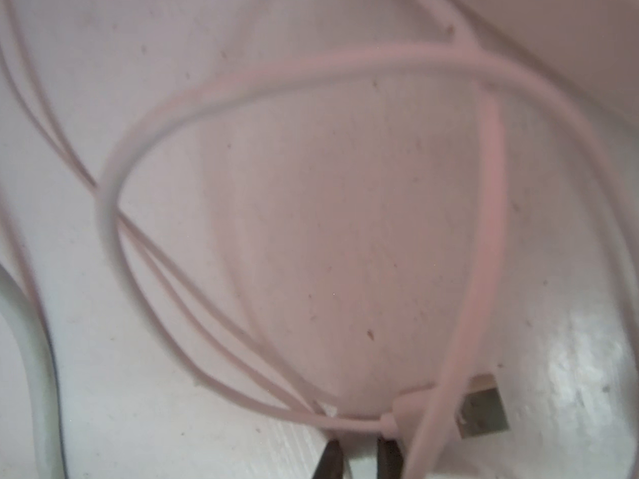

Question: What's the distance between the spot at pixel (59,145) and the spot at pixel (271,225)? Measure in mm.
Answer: 66

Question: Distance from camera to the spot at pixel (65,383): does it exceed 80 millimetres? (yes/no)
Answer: yes

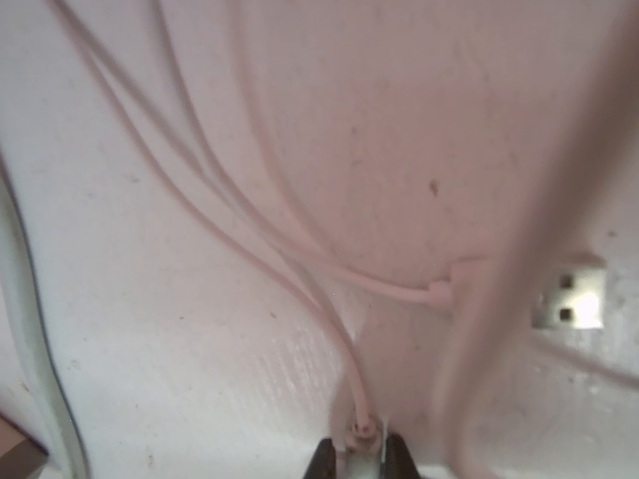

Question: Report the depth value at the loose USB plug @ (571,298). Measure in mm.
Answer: 60

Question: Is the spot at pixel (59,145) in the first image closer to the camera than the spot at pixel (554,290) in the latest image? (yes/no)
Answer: no

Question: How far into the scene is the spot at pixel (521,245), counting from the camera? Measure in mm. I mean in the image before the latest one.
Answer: 68

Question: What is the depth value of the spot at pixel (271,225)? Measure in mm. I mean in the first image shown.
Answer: 89

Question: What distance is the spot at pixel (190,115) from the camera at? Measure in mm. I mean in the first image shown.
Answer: 90

